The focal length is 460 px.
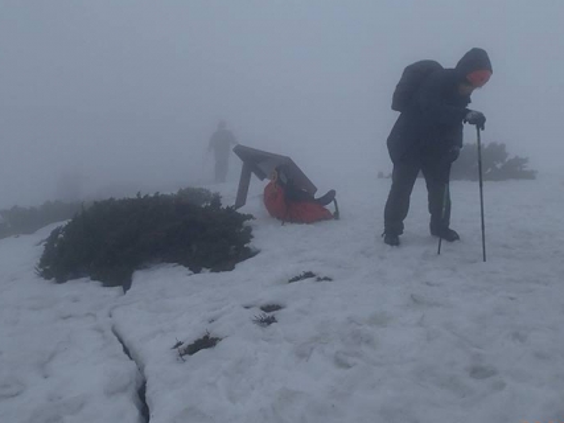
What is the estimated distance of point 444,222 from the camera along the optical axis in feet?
20.8

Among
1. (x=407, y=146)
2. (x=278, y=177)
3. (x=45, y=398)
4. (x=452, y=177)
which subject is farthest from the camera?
(x=452, y=177)

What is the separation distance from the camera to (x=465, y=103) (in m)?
6.01

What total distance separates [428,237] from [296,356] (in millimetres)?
3756

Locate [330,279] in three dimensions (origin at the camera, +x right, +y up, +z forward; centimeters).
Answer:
(56, -77, 528)

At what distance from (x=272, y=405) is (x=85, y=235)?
4570mm

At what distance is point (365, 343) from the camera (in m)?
3.68

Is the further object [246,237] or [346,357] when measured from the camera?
[246,237]

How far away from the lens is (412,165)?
624cm

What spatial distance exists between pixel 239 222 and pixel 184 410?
4232 millimetres

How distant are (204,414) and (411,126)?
177 inches

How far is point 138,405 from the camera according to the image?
10.8 feet

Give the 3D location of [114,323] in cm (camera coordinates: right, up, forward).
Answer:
(-166, -110, 468)

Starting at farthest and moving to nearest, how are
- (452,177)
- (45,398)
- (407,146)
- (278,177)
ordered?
(452,177), (278,177), (407,146), (45,398)

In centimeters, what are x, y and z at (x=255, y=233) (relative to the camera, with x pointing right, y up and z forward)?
(-44, -36, 780)

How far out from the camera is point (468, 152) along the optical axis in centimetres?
1482

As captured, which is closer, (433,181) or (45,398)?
(45,398)

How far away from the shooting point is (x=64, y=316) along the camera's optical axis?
4998 millimetres

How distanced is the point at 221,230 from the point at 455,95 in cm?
366

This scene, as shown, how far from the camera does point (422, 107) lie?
585 cm

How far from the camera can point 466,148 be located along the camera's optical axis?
15004mm

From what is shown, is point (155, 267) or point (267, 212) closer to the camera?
point (155, 267)

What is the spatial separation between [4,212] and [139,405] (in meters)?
15.5
